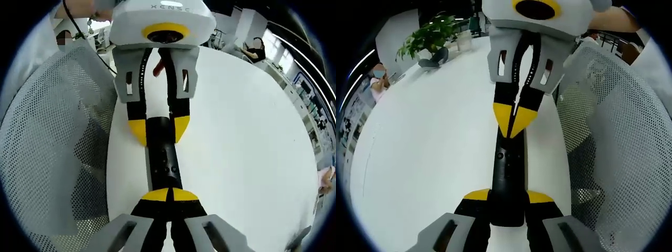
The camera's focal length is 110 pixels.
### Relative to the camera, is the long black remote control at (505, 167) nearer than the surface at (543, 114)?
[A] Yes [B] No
A

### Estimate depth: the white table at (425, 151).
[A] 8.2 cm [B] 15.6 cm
B

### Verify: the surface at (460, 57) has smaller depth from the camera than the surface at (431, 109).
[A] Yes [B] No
B

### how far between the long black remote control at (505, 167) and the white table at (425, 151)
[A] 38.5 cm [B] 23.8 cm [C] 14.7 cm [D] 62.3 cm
C

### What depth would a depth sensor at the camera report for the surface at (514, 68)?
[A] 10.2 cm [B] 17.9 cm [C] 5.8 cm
A

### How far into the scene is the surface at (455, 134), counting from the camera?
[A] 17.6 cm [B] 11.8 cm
A

